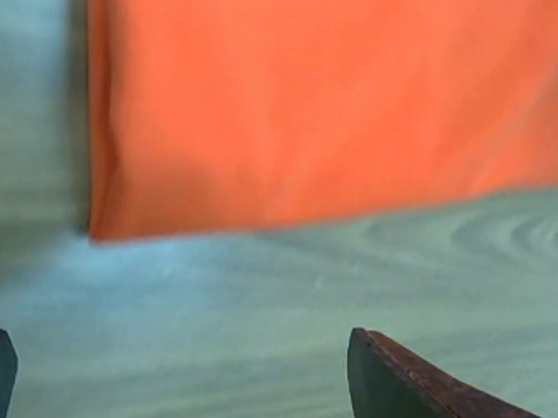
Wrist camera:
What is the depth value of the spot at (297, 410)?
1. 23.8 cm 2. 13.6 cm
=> 1
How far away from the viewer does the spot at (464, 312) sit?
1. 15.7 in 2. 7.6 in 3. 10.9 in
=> 3
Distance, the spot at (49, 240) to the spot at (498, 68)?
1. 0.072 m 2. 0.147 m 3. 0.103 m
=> 2
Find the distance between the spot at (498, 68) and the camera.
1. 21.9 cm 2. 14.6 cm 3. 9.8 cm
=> 1
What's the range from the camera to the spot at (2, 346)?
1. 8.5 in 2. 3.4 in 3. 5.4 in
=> 3
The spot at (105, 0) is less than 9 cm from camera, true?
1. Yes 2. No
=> 2
